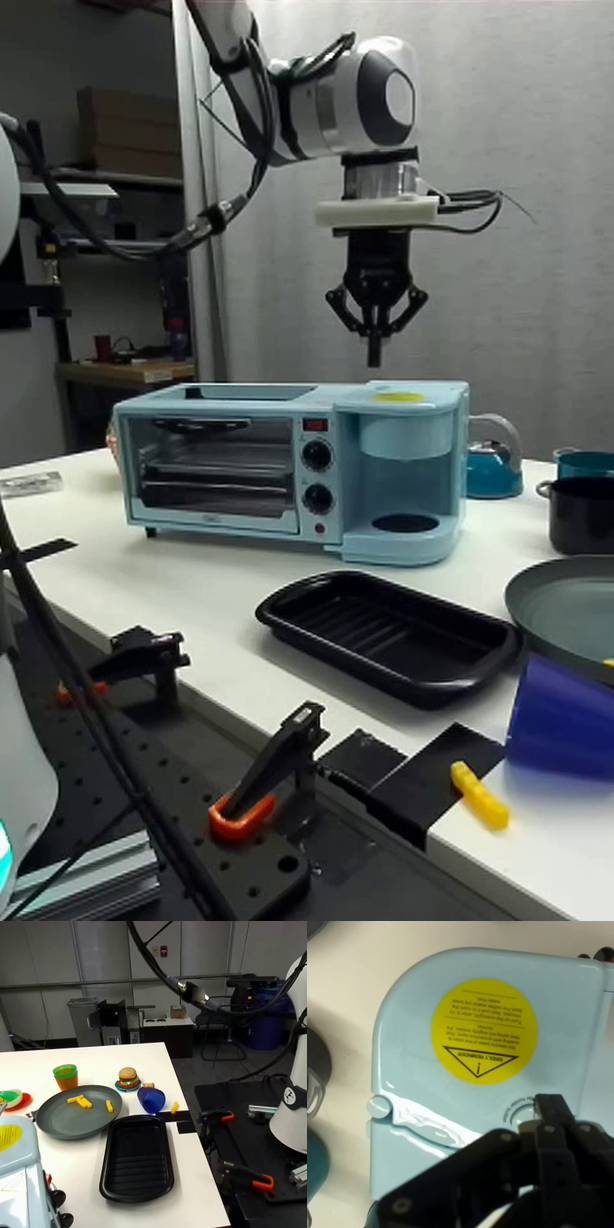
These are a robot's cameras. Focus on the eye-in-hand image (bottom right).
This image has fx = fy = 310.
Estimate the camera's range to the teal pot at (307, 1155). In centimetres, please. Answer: I'd say 42.6 centimetres.
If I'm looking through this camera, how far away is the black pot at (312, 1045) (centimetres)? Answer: 37.9 centimetres, roughly.
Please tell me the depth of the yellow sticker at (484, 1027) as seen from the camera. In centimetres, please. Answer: I'd say 19.0 centimetres.
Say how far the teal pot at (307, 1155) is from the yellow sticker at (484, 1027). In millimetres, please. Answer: Approximately 344 millimetres.
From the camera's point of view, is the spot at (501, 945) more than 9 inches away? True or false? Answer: True
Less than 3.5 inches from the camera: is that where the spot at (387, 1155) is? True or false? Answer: False
